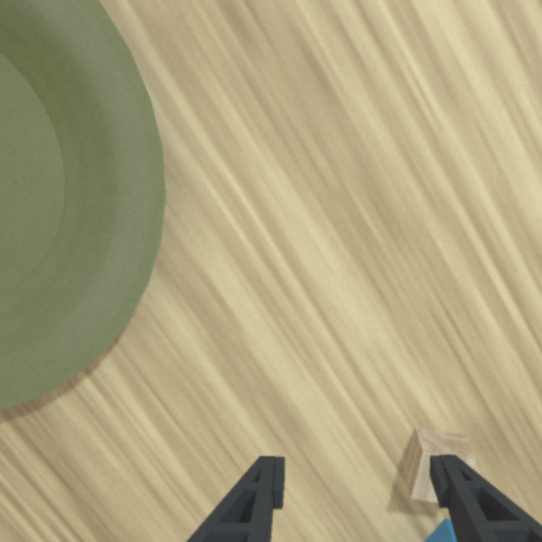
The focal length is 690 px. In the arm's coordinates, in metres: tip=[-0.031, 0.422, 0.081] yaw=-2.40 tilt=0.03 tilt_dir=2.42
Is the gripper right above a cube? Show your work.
Cube: at (420, 454)
Where the gripper would land: (334, 288)
Gap right in the image ≈ 0.038 m
Gap up in the image ≈ -0.071 m
Image right, in the arm's axes = (cos(yaw), sin(yaw)) = (cos(-2.40), sin(-2.40)) = (-0.737, -0.675)
Image up, in the arm's axes = (-sin(yaw), cos(yaw)) = (0.675, -0.737)
Move = gap right × image right + gap up × image up = 0.038 × (-0.737, -0.675) + (-0.071) × (0.675, -0.737) = (-0.076, 0.027) m
New position = tip + move = (-0.031, 0.422) + (-0.076, 0.027) = (-0.107, 0.449) m
Distance to move = √((-0.076)² + 0.027²) = 0.081 m
Lined up (within 0.02 m)? 0.081 ≥ 0.02, so no
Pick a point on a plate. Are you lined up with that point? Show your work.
Plate: at (11, 198)
Where the gripper would land: (334, 288)
Gap right in the image ≈ -0.133 m
Gap up in the image ≈ 0.041 m
Image right, in the arm's axes = (cos(yaw), sin(yaw)) = (cos(-2.40), sin(-2.40)) = (-0.737, -0.675)
Image up, in the arm's axes = (-sin(yaw), cos(yaw)) = (0.675, -0.737)
Move = gap right × image right + gap up × image up = -0.133 × (-0.737, -0.675) + 0.041 × (0.675, -0.737) = (0.126, 0.060) m
New position = tip + move = (-0.031, 0.422) + (0.126, 0.060) = (0.095, 0.482) m
Distance to move = √(0.126² + 0.060²) = 0.140 m
Lined up (within 0.02 m)? 0.140 ≥ 0.02, so no
